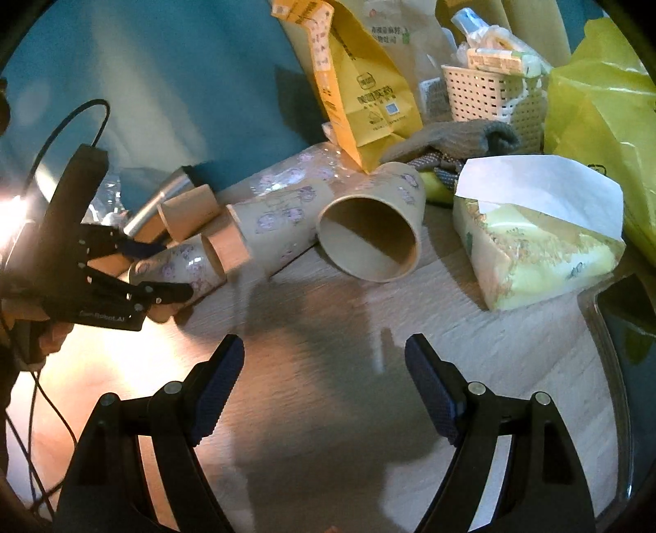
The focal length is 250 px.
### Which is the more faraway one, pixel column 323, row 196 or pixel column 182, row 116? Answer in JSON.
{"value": "pixel column 182, row 116"}

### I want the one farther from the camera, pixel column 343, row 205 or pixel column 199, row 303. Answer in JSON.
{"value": "pixel column 199, row 303"}

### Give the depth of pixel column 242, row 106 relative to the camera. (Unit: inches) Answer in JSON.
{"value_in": 15}

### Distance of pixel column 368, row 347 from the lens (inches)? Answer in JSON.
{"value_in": 6}

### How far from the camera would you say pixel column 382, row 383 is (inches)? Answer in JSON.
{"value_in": 5}

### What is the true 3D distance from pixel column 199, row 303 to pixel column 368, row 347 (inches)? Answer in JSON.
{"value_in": 7}

